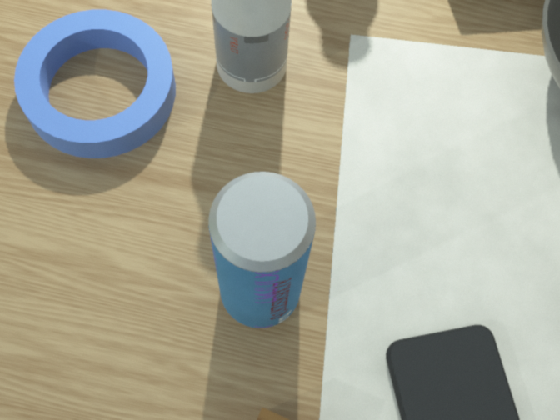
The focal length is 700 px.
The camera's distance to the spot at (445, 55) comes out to 53.7 cm.
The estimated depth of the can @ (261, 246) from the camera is 33.5 cm.
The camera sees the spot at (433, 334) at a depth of 44.7 cm.
